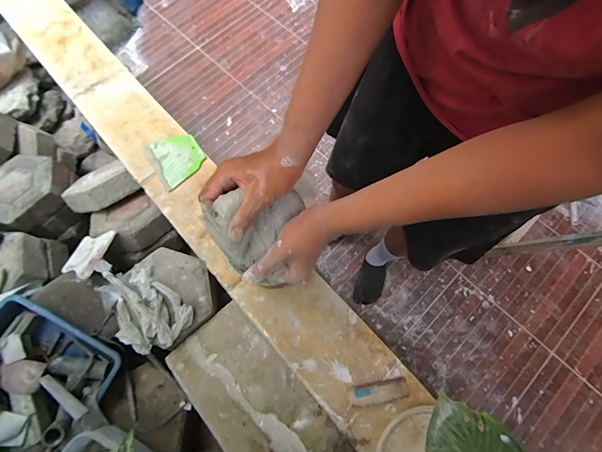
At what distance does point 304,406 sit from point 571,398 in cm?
97.7

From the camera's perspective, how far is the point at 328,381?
541 mm

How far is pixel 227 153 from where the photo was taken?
136.5cm

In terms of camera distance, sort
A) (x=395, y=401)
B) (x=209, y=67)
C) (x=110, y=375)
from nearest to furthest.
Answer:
(x=395, y=401) < (x=110, y=375) < (x=209, y=67)

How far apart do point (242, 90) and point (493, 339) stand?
1433mm

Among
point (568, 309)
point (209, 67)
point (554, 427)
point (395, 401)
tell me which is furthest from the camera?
point (209, 67)

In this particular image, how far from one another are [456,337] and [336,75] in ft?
3.546

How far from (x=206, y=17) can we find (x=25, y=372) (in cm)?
167.0

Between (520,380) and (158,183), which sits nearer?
(158,183)

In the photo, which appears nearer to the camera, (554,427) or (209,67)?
(554,427)

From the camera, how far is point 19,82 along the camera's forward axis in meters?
1.031

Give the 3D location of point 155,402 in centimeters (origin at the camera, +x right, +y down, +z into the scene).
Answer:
(-30.0, 36.4, 65.7)

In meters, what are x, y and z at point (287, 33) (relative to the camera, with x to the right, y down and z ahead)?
(-0.067, -0.948, 1.564)

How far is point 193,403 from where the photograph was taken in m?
0.646

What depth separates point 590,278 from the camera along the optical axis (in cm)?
114.6

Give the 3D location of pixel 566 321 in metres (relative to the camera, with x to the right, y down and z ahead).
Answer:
(0.934, 0.336, 1.114)

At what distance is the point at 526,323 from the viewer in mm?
1116

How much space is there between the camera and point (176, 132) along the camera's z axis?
704 millimetres

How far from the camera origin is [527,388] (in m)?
1.050

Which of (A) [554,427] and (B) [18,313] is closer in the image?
(B) [18,313]

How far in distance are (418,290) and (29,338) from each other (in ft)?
3.631

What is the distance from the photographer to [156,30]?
1584mm

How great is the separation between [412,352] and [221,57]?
1519 millimetres
